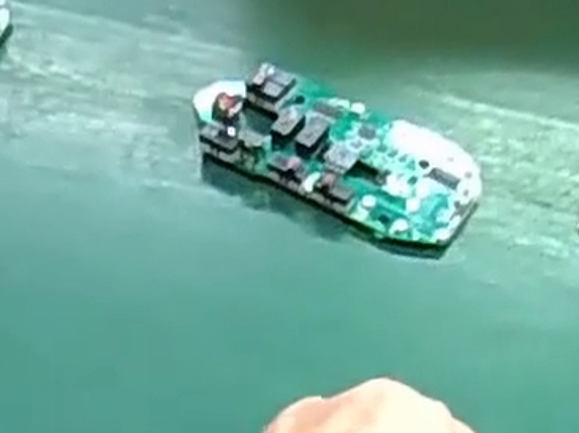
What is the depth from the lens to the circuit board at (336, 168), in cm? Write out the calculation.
Edge pixels: (192, 99), (473, 214)
Real size across the line of sight ≈ 10.0 cm
Size in the image = √((473 − 192)² + (214 − 99)²) = 304 px
Focal length ≈ 1140 px
Depth = focal length × real size / size in the image = 1140 × 10.0 / 304 = 37.5 cm
